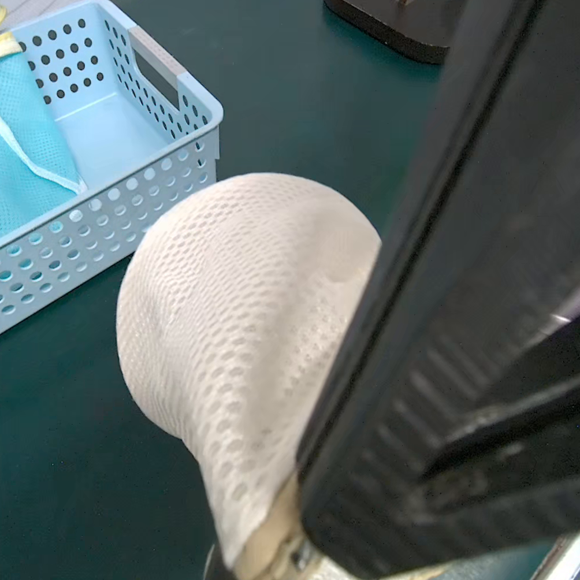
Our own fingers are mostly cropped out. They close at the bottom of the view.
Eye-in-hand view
(1) how far should the hand go to the side and up or down to be in front of the light blue perforated basket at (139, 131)
Tell me briefly.
Solution: Move the gripper 115 mm left and 75 mm up.
(2) Quick check: fingertips to the light blue perforated basket, along the approach axis, how far? Tell me briefly.
Solution: Roughly 374 mm ahead of the tips.
